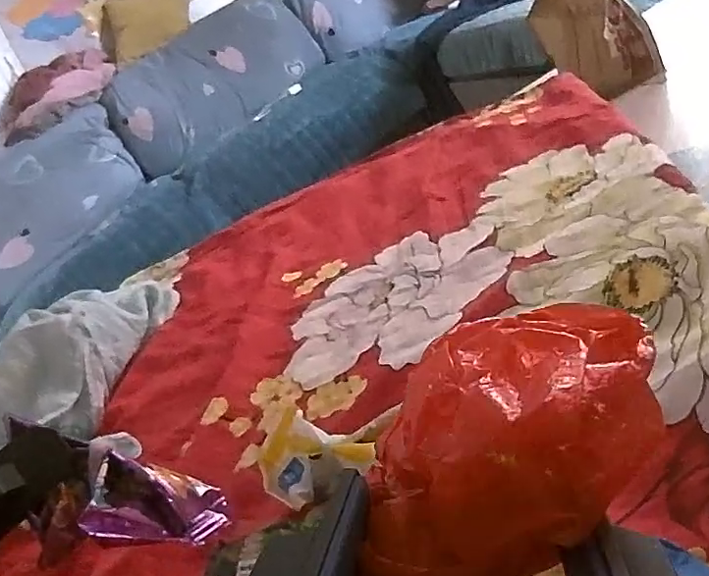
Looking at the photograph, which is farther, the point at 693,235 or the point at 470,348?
the point at 693,235

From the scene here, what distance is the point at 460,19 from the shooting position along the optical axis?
1.964m

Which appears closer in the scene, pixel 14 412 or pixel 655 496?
pixel 655 496

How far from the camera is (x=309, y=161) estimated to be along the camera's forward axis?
6.400 feet

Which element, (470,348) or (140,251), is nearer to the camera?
(470,348)

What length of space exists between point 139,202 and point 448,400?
7.075ft

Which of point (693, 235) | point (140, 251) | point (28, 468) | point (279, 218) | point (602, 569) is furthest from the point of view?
point (140, 251)

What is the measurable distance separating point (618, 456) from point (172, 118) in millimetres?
2593

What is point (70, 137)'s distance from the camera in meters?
2.330

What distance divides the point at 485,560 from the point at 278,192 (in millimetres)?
1907

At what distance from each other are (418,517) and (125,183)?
8.314ft

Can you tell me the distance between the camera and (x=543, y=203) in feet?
1.315

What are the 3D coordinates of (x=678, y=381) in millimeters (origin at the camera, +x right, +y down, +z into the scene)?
(133, 37, 223)

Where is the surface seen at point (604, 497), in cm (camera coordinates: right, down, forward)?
(3.6, 3.0, 7.9)

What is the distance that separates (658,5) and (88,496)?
158.3 cm

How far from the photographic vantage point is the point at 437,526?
3.47 inches

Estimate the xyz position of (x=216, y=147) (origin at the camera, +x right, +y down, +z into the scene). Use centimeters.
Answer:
(-49.8, -49.9, 208.5)

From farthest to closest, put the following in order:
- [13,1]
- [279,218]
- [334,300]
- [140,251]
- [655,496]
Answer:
1. [13,1]
2. [140,251]
3. [279,218]
4. [334,300]
5. [655,496]

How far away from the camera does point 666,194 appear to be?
0.326 m

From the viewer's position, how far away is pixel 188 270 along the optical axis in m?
0.713

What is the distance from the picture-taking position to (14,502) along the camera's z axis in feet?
0.478

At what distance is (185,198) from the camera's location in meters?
1.950

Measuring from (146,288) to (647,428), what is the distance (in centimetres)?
59.3
